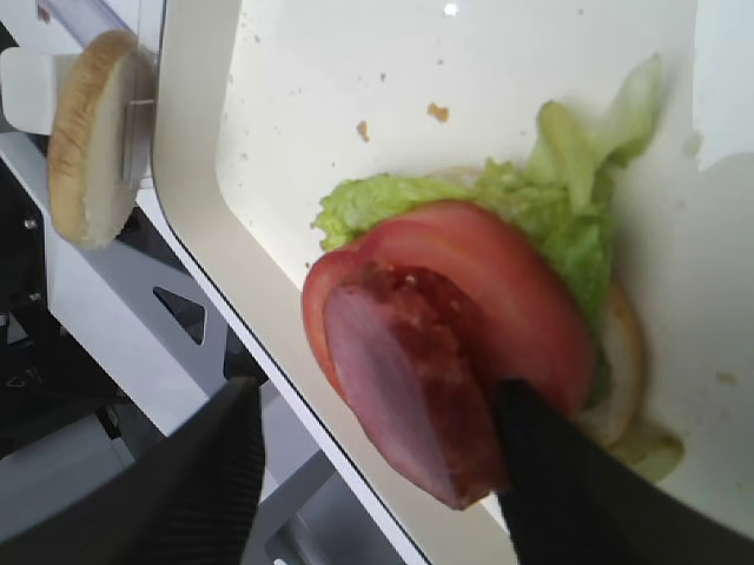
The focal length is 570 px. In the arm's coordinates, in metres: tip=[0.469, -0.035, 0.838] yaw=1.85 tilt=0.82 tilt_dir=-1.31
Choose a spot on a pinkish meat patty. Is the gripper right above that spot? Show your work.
Pinkish meat patty: at (414, 377)
Spot straight below the gripper: (396, 414)
Gap right in the picture ≈ 0.007 m
Gap up in the picture ≈ 0.015 m
Picture right, in the arm's axes = (cos(yaw), sin(yaw)) = (cos(1.85), sin(1.85)) = (-0.276, 0.961)
Picture up, in the arm's axes = (-sin(yaw), cos(yaw)) = (-0.961, -0.276)
Move = gap right × picture right + gap up × picture up = 0.007 × (-0.276, 0.961) + 0.015 × (-0.961, -0.276) = (-0.016, 0.003) m
Target = tip + move = (0.469, -0.035) + (-0.016, 0.003) = (0.453, -0.032) m
Length of the move = √((-0.016)² + 0.003²) = 0.016 m
Lined up (within 0.02 m)? 0.016 < 0.02, so yes
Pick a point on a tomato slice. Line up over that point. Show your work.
Tomato slice: at (518, 294)
Spot straight below the gripper: (396, 414)
Gap right in the picture ≈ 0.015 m
Gap up in the picture ≈ 0.027 m
Picture right, in the arm's axes = (cos(yaw), sin(yaw)) = (cos(1.85), sin(1.85)) = (-0.276, 0.961)
Picture up, in the arm's axes = (-sin(yaw), cos(yaw)) = (-0.961, -0.276)
Move = gap right × picture right + gap up × picture up = 0.015 × (-0.276, 0.961) + 0.027 × (-0.961, -0.276) = (-0.030, 0.007) m
Target = tip + move = (0.469, -0.035) + (-0.030, 0.007) = (0.439, -0.028) m
Length of the move = √((-0.030)² + 0.007²) = 0.031 m
Lined up already (within 0.02 m)? 0.031 ≥ 0.02, so no
